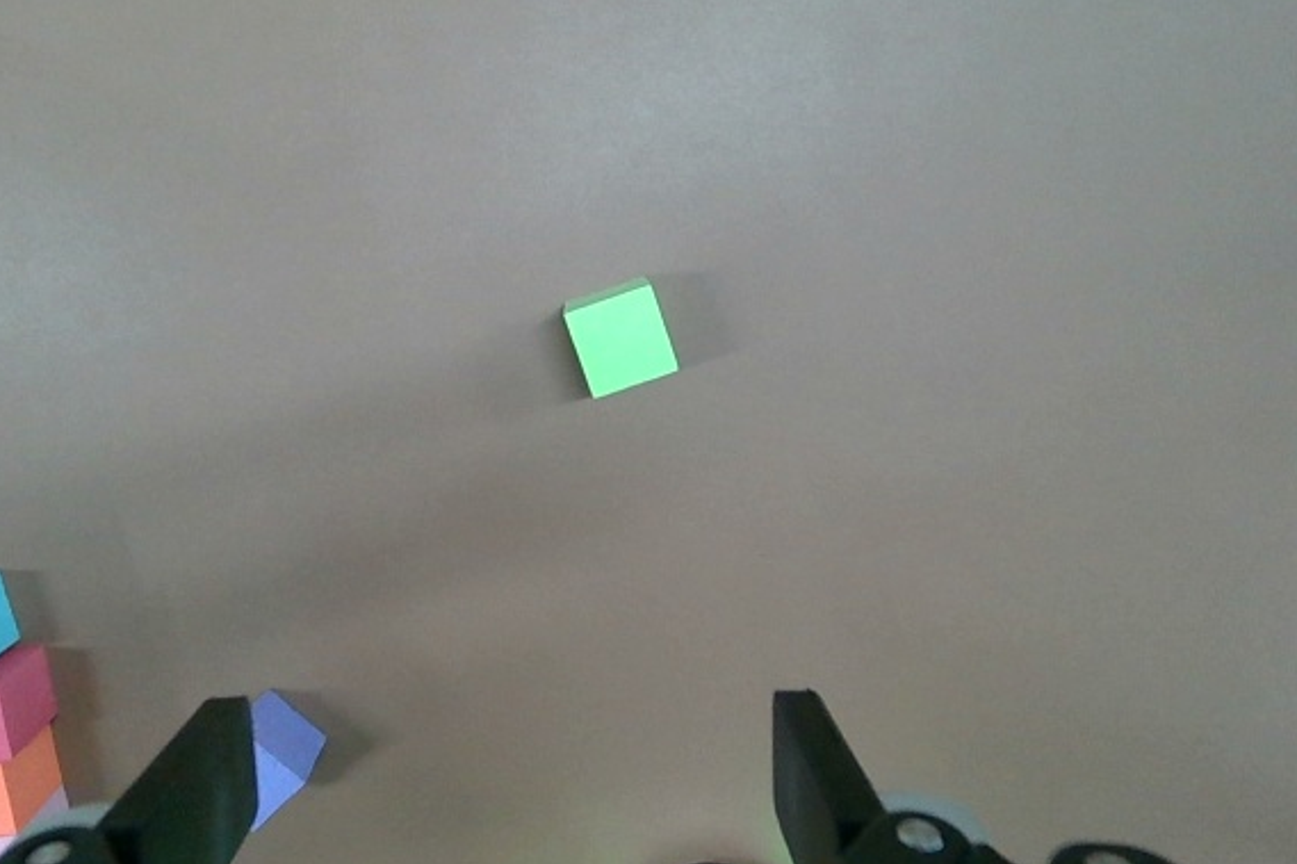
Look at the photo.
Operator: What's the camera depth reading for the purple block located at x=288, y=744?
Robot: About 26.1in.
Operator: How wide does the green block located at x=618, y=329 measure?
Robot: About 2.4in.
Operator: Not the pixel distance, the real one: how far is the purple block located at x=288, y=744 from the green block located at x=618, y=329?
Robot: About 15.8in.
